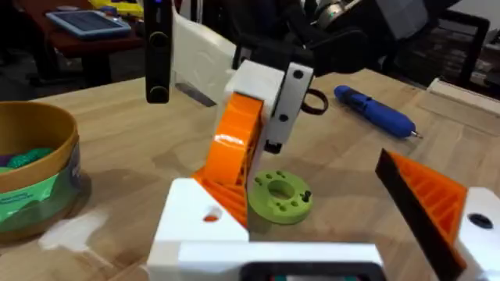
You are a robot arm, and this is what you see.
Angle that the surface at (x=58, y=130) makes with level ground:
82°
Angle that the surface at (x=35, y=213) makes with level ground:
83°
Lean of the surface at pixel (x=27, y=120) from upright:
14°
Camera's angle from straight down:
56°
